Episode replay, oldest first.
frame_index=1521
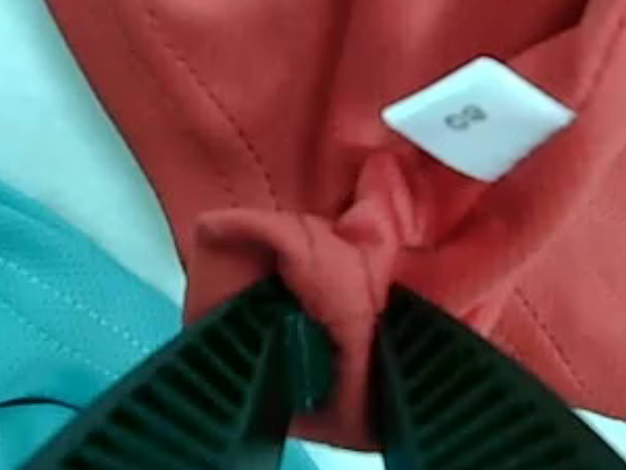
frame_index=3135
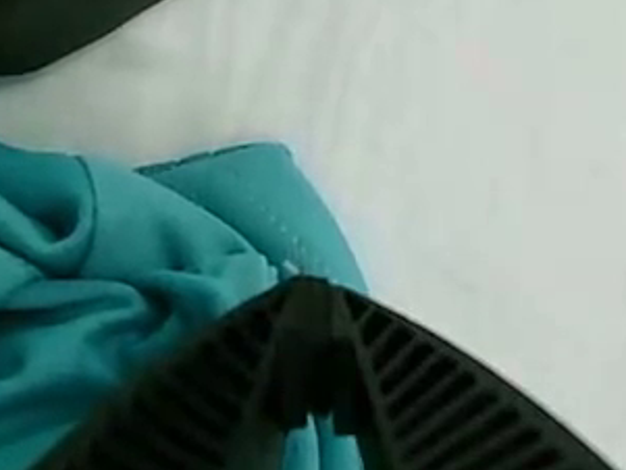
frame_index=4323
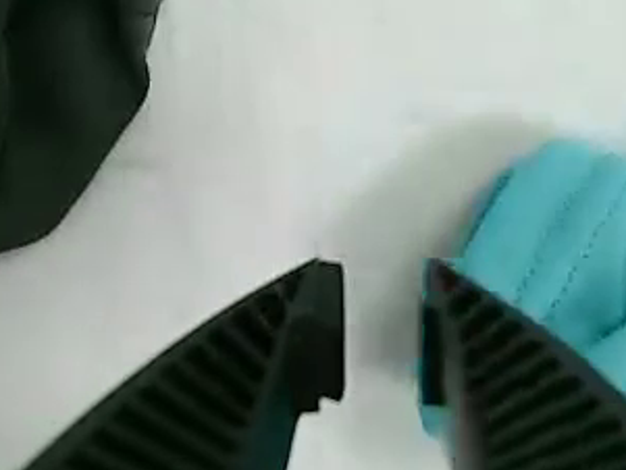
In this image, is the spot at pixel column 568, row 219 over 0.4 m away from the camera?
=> no
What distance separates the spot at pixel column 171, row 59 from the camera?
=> ~0.213 m
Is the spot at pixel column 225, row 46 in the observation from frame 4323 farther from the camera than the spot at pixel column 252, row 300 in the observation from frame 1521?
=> yes
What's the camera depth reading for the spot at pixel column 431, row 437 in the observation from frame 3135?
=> ~0.098 m
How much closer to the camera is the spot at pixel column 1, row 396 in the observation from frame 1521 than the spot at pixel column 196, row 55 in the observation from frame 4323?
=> 0.042 m
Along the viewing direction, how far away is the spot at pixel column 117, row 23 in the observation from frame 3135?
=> ~0.166 m
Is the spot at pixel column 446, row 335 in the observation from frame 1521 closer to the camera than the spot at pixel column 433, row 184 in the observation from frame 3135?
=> yes
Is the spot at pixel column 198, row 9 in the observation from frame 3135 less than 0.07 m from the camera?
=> no
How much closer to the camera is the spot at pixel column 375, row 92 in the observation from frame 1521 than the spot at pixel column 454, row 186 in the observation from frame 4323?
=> 0.073 m
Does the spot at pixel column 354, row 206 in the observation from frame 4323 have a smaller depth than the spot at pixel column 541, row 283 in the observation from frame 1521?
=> no
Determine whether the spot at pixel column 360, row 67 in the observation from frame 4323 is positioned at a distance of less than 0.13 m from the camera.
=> no
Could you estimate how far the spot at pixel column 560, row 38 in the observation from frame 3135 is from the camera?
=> ~0.165 m
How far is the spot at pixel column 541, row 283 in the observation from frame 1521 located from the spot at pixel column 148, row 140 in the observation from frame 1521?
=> ~0.067 m
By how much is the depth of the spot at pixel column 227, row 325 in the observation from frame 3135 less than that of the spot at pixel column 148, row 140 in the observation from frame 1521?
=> 0.032 m
